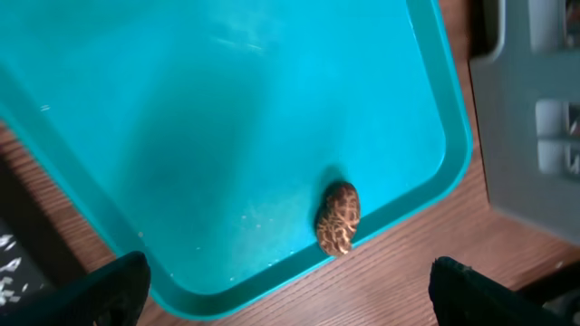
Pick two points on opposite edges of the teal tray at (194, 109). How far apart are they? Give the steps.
Physical size ≈ 33.5 cm
Edges: (38, 159), (468, 159)
Apparent size = 468 − 38 = 430 px
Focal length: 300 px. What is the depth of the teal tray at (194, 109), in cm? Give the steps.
Distance from the camera = focal length × physical size ÷ apparent size = 300 × 33.5 ÷ 430 = 23.4 cm
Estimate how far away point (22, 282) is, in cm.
22.9
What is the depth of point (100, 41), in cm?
19.5
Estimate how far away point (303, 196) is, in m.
0.26
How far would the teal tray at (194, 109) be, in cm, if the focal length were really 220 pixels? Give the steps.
Distance from the camera = focal length × physical size ÷ apparent size = 220 × 33.5 ÷ 430 = 17.1 cm
